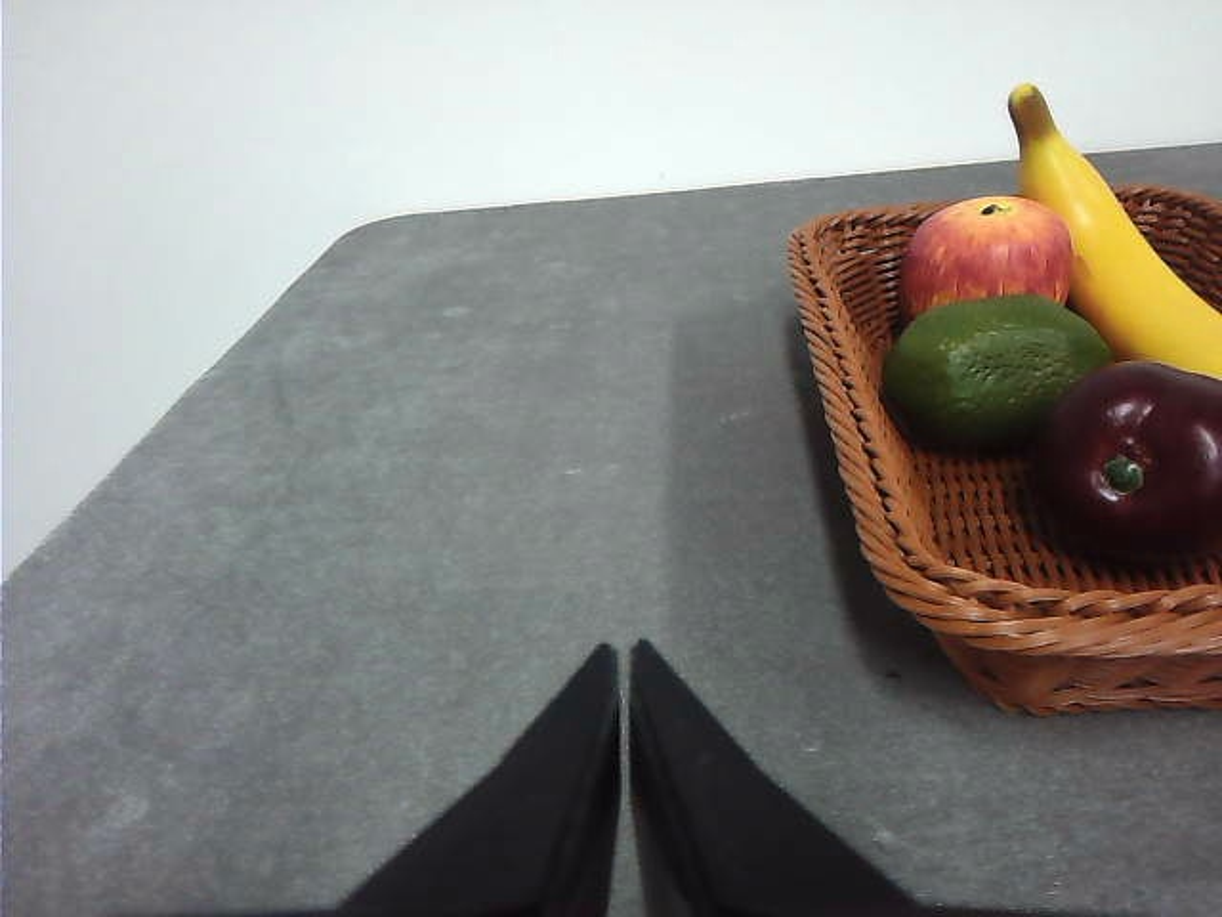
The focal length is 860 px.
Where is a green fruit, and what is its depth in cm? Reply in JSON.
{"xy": [978, 371], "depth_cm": 30.8}
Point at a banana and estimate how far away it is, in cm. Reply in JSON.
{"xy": [1148, 314], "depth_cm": 34.0}
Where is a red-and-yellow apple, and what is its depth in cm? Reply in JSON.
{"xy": [986, 247], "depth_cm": 35.3}
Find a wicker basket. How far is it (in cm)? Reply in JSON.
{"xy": [1054, 631], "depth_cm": 19.7}
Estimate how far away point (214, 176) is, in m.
0.70
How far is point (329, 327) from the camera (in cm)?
54.0
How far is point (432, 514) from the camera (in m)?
0.36
